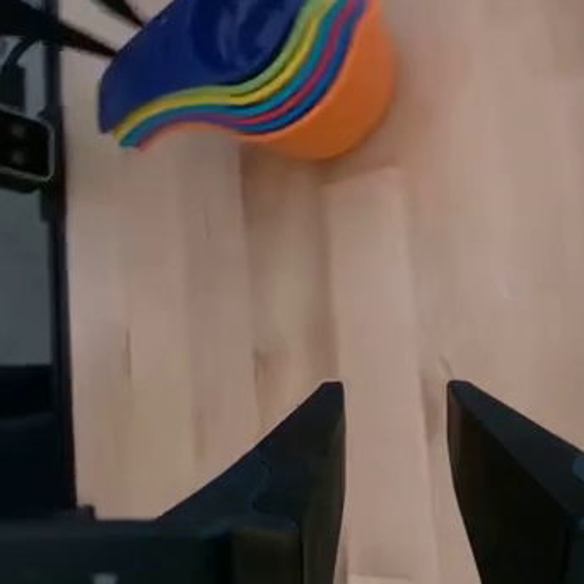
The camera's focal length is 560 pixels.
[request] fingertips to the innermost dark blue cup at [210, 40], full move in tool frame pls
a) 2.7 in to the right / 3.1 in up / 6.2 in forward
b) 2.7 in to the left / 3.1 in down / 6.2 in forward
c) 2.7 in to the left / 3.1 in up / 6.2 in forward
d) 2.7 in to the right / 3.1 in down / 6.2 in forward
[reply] c) 2.7 in to the left / 3.1 in up / 6.2 in forward
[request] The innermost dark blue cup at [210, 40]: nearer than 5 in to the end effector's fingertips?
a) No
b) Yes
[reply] a) No
